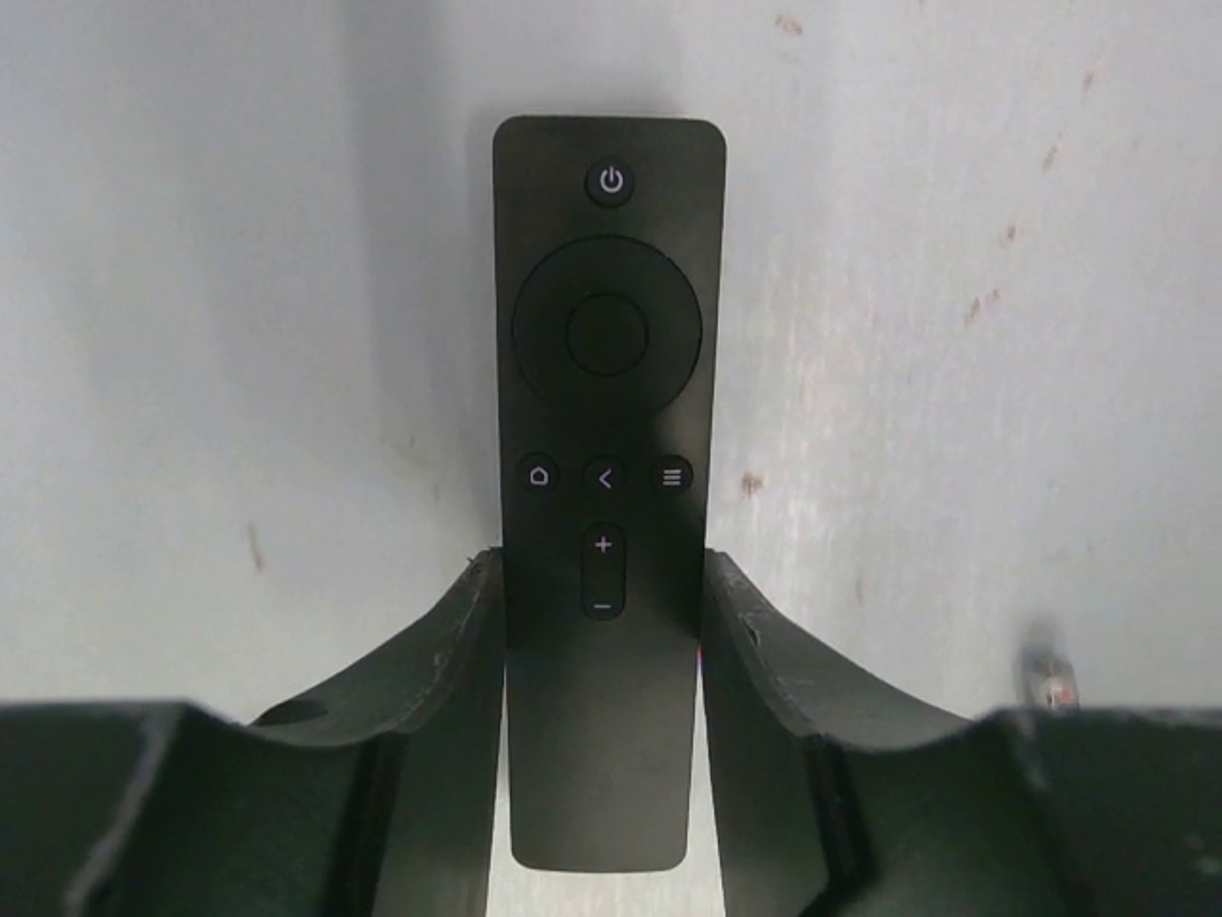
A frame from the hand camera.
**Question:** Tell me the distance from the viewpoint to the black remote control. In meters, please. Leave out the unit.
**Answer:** 0.122

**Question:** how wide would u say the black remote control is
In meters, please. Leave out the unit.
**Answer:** 0.037

